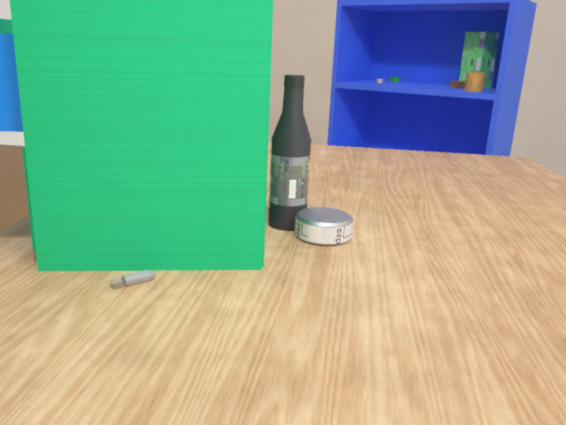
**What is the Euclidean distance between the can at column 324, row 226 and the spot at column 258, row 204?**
About 139mm apart.

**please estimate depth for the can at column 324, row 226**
Somewhere near 746mm.

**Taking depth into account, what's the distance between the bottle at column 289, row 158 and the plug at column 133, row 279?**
I'd say 299mm.

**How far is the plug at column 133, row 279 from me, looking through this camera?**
Estimated at 603mm.

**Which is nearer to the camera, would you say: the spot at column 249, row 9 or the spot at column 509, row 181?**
The spot at column 249, row 9.

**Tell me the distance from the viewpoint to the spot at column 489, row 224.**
Roughly 890mm.

